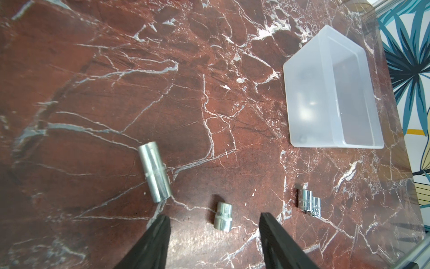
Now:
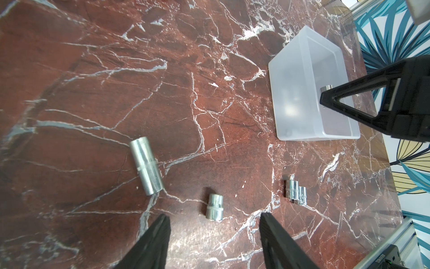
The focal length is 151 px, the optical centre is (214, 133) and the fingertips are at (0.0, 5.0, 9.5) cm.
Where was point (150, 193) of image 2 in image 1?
[158, 200]
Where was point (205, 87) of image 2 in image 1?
[217, 89]
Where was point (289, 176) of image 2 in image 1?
[302, 185]
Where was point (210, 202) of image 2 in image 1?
[218, 211]
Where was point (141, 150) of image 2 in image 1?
[150, 156]
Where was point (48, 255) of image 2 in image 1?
[55, 260]
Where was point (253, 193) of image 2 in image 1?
[264, 202]
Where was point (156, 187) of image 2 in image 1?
[164, 194]
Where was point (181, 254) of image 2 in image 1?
[187, 263]
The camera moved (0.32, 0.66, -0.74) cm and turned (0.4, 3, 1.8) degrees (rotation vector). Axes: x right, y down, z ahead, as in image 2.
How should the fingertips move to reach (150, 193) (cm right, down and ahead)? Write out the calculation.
Same point in image 1: (158, 200)
Lens distortion: small
With the camera's turn undone = (158, 200) rotated by (-0.4, -3, -1.8) degrees = (151, 205)
Disparity in y = 205 - 193 = 12 px
Pixels from centre = 205 - 133 = 72 px
Depth = (focal length * move down - pixels from centre * move ahead) / disparity = (151 * 0.66 - 72 * (-0.74)) / 12 = (99.66 - (-53.28)) / 12 = 152.94 / 12 = 12.7 cm
Right of the camera ≈ -5.4 cm
Down from the camera ≈ 4.7 cm
From the fingertips = (right, down, depth) - fingertips = (-5.4, 4.7, 12.7) - (0.0, 5.0, 9.5) = (-5.4, -0.3, 3.2) cm
Between the fingers? no
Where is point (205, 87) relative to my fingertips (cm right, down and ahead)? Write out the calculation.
Same point in image 1: (217, 89)
Lens distortion: small
With the camera's turn undone = (217, 89) rotated by (-0.4, -3, -1.8) degrees = (208, 90)
Disparity in x = 208 - 205 = 3 px, too small to triangulate
Depth ≈ 19.5 cm
Right of the camera ≈ -1.1 cm
Down from the camera ≈ -5.6 cm
From the fingertips = (right, down, depth) - fingertips = (-1.1, -5.6, 19.5) - (0.0, 5.0, 9.5) = (-1.1, -10.6, 10.0) cm
Between the fingers? no
